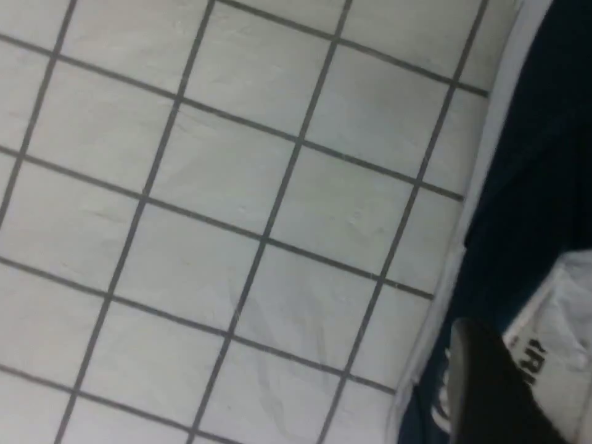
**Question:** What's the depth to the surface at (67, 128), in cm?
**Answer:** 22.1 centimeters

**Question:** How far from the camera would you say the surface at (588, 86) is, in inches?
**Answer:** 8.2 inches

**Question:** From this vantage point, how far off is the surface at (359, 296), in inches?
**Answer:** 8.6 inches

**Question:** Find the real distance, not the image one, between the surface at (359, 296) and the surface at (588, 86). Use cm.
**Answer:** 11.7 centimeters

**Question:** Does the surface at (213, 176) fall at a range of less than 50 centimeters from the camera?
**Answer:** yes

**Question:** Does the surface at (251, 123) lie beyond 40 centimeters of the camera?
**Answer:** no

